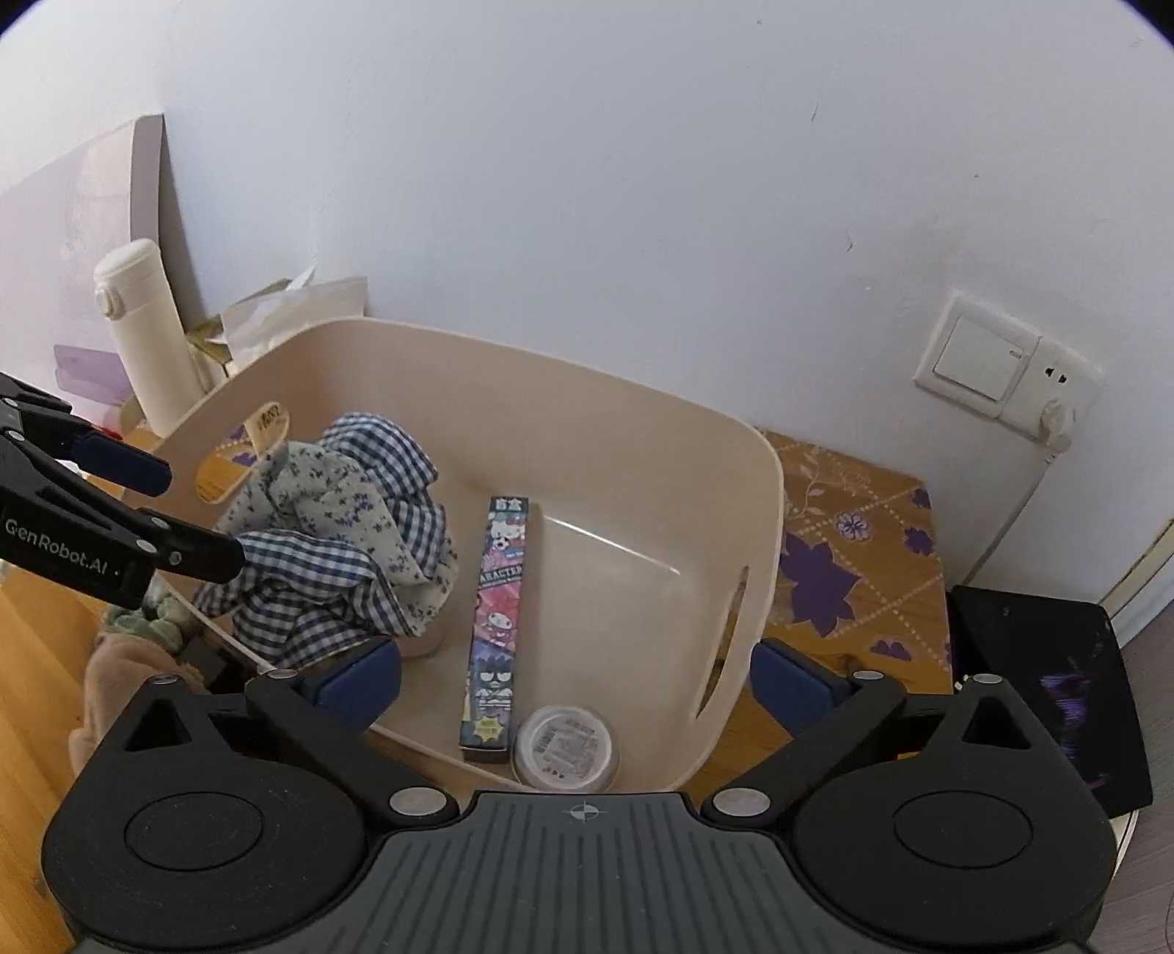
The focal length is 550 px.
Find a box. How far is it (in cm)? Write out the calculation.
Pixel: (500, 624)
Endpoints: (472, 624), (517, 628)
Apparent size = √((517 − 472)² + (628 − 624)²) = 45 px
Actual size ≈ 2.4 cm
Depth = focal length × actual size / apparent size = 550 × 2.4 / 45 = 29.3 cm
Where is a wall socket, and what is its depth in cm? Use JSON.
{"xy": [1049, 387], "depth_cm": 31.7}
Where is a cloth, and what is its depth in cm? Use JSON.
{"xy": [345, 536], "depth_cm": 22.2}
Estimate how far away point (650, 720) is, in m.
0.263
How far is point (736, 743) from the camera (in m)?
0.264
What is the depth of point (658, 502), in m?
0.305
